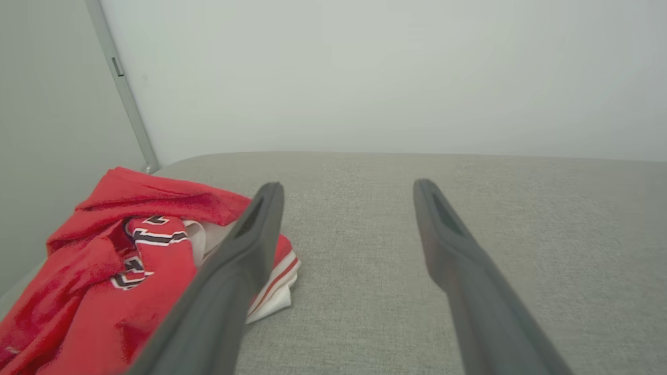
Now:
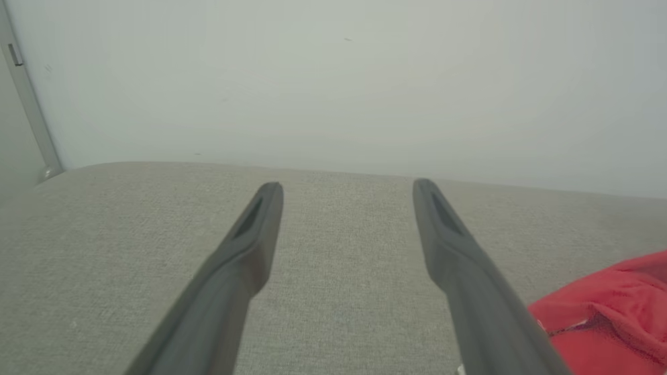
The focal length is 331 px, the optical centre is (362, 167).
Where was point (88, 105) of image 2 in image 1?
[179, 107]
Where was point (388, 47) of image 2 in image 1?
[450, 29]
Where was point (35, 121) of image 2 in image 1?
[136, 124]
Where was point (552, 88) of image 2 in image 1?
[626, 56]
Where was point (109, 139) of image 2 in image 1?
[197, 137]
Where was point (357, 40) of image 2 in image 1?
[420, 25]
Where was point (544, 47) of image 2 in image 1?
[615, 13]
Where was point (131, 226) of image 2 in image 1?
hidden
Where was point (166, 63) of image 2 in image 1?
[245, 63]
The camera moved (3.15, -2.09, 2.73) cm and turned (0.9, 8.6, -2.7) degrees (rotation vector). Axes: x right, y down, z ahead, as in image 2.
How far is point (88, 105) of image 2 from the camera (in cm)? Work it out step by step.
In image 1: (179, 107)
Lens distortion: too large to triangulate
Depth by eye ≈ 58.6 cm
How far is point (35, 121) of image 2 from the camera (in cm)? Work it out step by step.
In image 1: (136, 124)
Lens distortion: too large to triangulate
Depth by eye ≈ 57.9 cm
